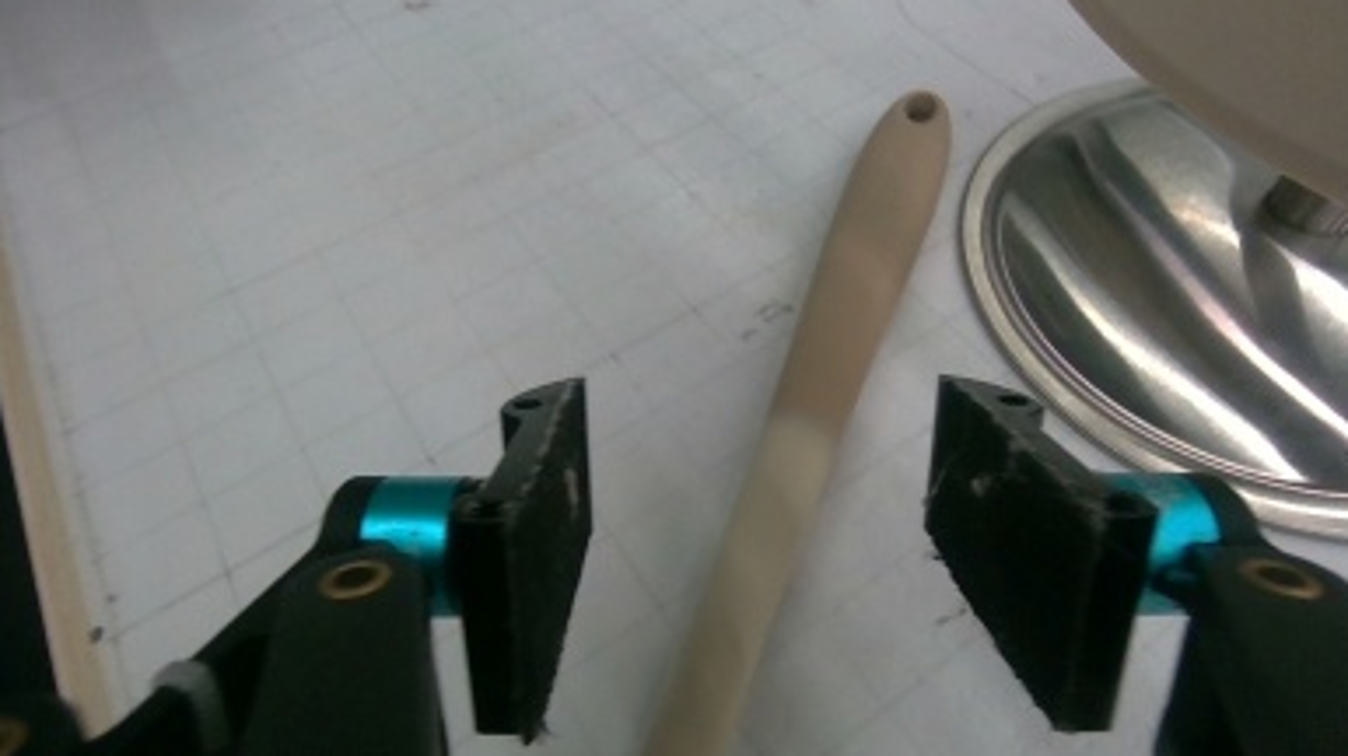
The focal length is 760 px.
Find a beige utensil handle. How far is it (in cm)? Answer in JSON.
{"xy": [887, 208], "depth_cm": 18.3}
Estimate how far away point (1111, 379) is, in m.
0.17
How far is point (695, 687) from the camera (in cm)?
13.1
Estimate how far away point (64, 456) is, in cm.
17.8
